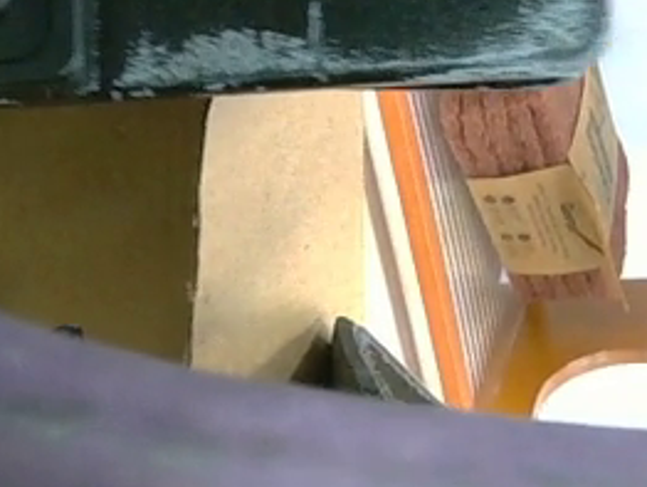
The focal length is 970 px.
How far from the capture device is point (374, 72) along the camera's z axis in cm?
9.6

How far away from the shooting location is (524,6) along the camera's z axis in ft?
0.31

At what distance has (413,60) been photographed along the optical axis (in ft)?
0.31

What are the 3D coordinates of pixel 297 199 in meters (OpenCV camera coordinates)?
(-0.004, -0.007, 0.141)

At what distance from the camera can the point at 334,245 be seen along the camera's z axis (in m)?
0.15

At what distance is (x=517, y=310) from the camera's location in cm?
56.3

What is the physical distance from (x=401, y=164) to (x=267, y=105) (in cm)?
26.9

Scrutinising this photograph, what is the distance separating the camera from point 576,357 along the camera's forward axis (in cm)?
53.2

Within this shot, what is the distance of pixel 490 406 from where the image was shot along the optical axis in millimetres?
507

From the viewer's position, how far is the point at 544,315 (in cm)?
56.3

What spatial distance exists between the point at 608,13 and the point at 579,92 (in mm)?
396

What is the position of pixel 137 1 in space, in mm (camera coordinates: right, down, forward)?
(-19, -25, 96)

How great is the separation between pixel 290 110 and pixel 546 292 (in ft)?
1.38

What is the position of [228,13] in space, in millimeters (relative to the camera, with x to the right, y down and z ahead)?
(-10, -23, 96)

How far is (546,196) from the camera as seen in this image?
474 millimetres
